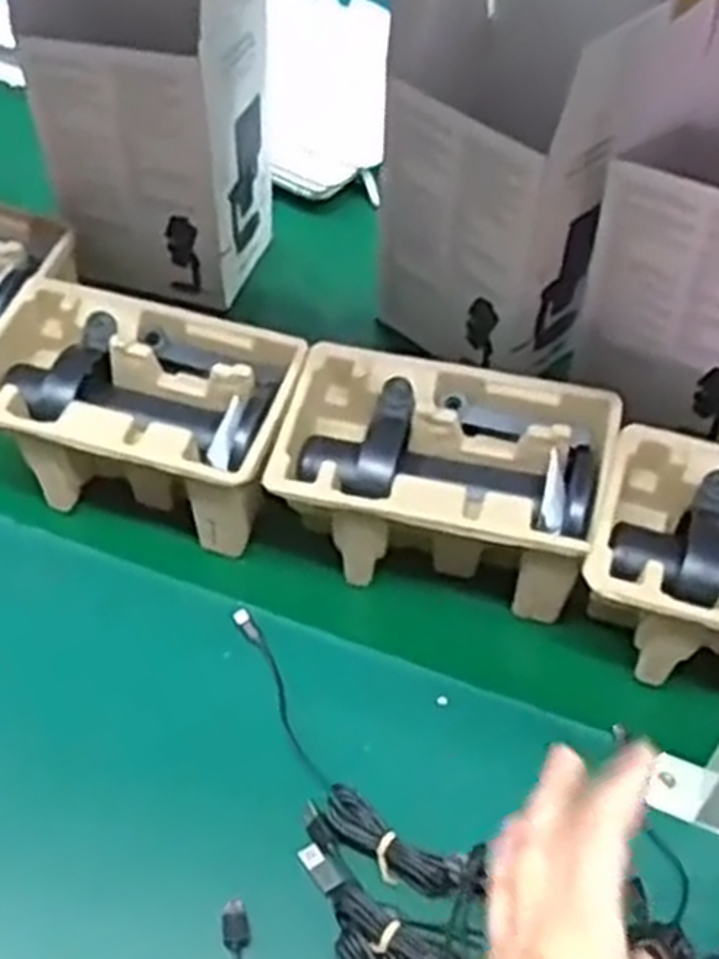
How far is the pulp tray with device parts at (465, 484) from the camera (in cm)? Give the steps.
Edge pixels: (272, 450), (595, 513)
Real size ≈ 23.7 cm
Size in the image = √((595 − 272)² + (513 − 450)²) = 329 px
Focal length ≈ 1120 px
Distance from the camera = focal length × real size / size in the image = 1120 × 23.7 / 329 = 80.7 cm
